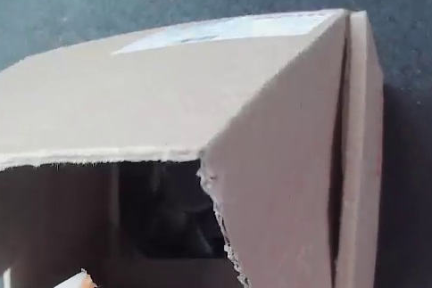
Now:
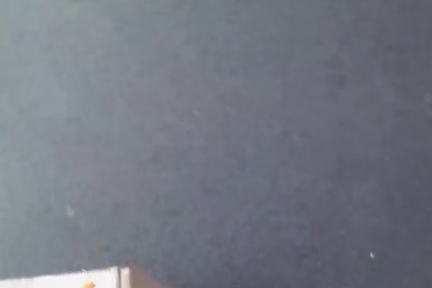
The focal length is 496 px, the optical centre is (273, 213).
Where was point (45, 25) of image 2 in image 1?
out of view
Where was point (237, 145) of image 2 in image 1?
out of view
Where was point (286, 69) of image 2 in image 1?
out of view
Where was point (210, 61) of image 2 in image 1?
out of view
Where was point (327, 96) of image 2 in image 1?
out of view
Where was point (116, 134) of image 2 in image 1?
out of view
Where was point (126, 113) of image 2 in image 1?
out of view
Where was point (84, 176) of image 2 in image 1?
out of view
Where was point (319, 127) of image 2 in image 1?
out of view
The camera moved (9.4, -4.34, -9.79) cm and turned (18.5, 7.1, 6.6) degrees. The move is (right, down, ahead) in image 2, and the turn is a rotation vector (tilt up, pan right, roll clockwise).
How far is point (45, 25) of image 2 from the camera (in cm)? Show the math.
Same point in image 1: out of view, so can't triangulate
Estimated depth ≈ 51.6 cm
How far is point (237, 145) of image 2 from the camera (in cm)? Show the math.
Same point in image 1: out of view, so can't triangulate
Estimated depth ≈ 39.8 cm
